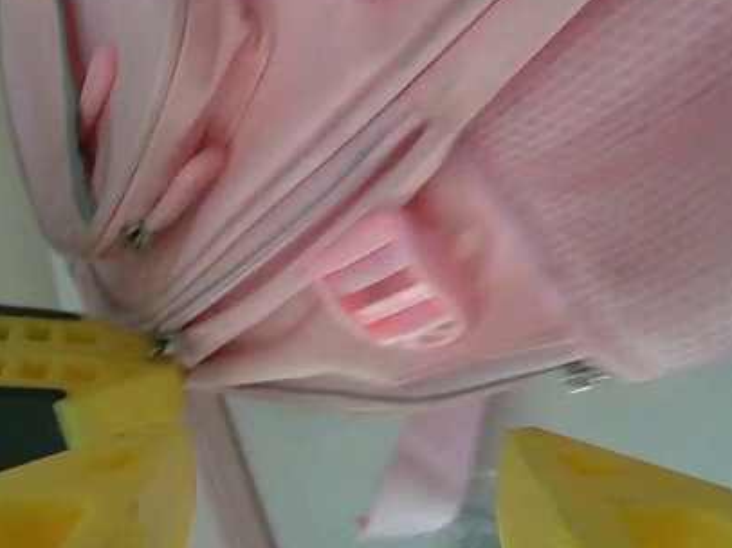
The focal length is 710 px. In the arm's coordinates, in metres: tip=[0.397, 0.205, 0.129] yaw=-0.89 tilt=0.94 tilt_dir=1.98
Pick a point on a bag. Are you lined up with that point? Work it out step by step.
Bag: at (521, 44)
Where the gripper would land if lowered vertically: (645, 326)
Gap right in the image ≈ -0.019 m
Gap up in the image ≈ 0.053 m
Image right, in the arm's axes = (cos(yaw), sin(yaw)) = (cos(-0.89), sin(-0.89)) = (0.629, -0.777)
Image up, in the arm's axes = (-sin(yaw), cos(yaw)) = (0.777, 0.629)
Move = gap right * image right + gap up * image up = -0.019 * (0.629, -0.777) + 0.053 * (0.777, 0.629) = (0.029, 0.048) m
New position = tip + move = (0.397, 0.205) + (0.029, 0.048) = (0.426, 0.253) m
Length of the move = sqrt(0.029^2 + 0.048^2) = 0.056 m
Lined up (within 0.02 m)? 0.056 >= 0.02, so no
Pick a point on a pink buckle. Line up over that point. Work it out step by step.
Pink buckle: at (386, 287)
Where the gripper would land if lowered vertically: (645, 326)
Gap right in the image ≈ -0.056 m
Gap up in the image ≈ -0.005 m, ignoring height (the point only appears above the landing spot because of the viewpoint)
Image right, in the arm's axes = (cos(yaw), sin(yaw)) = (cos(-0.89), sin(-0.89)) = (0.629, -0.777)
Image up, in the arm's axes = (-sin(yaw), cos(yaw)) = (0.777, 0.629)
Move = gap right * image right + gap up * image up = -0.056 * (0.629, -0.777) + (-0.005) * (0.777, 0.629) = (-0.039, 0.040) m
New position = tip + move = (0.397, 0.205) + (-0.039, 0.040) = (0.358, 0.245) m
Length of the move = sqrt((-0.039)^2 + 0.040^2) = 0.056 m
Lined up already (within 0.02 m)? 0.056 >= 0.02, so no
